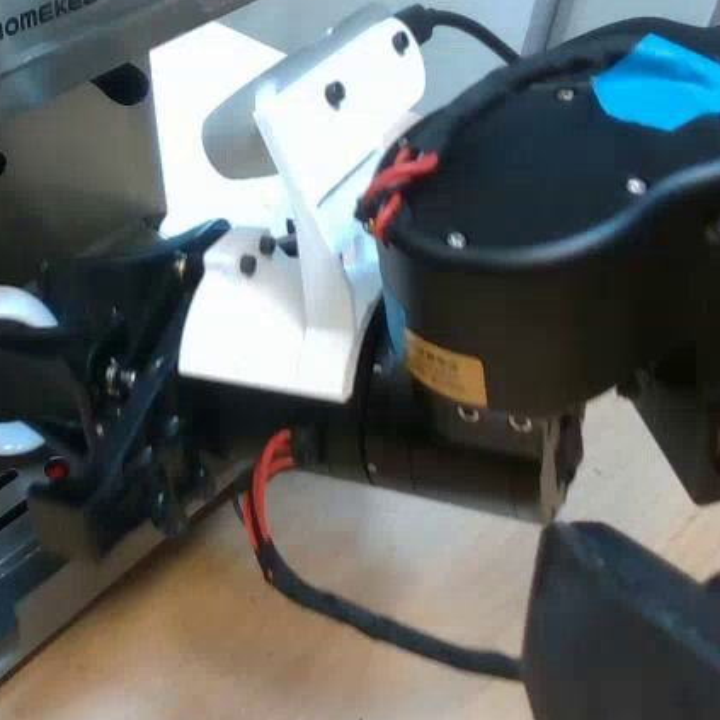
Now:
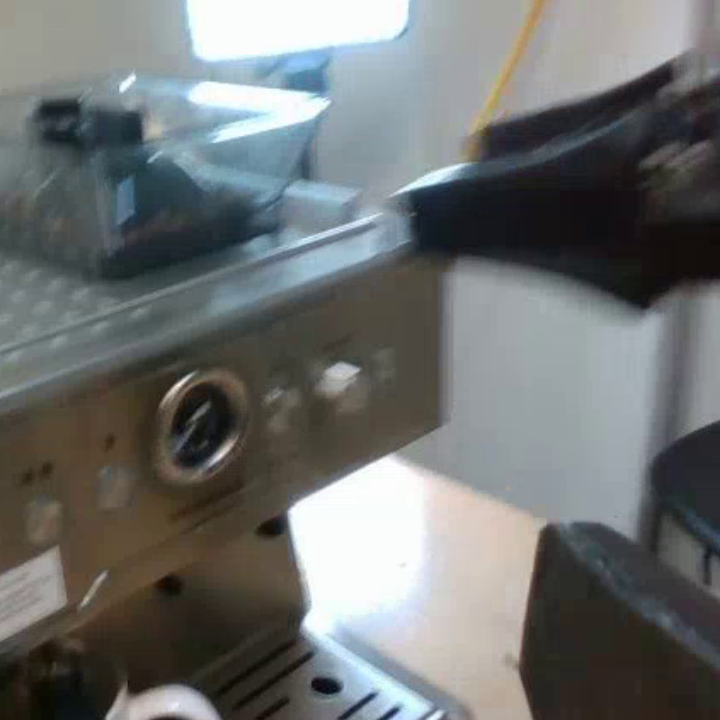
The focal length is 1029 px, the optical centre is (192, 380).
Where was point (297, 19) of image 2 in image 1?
out of view
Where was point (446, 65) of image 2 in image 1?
out of view
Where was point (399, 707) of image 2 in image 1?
hidden
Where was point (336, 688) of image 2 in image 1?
hidden
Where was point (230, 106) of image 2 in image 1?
out of view
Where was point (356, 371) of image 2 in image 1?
out of view
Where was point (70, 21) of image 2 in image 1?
out of view
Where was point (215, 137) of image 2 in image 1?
out of view
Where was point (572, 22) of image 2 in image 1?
out of view
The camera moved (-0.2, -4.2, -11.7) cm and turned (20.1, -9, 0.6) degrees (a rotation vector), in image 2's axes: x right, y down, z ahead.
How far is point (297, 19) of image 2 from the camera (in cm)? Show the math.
In image 1: out of view, so can't triangulate
Estimated depth ≈ 135.1 cm
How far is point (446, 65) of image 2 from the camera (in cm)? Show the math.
In image 1: out of view, so can't triangulate
Estimated depth ≈ 153.5 cm
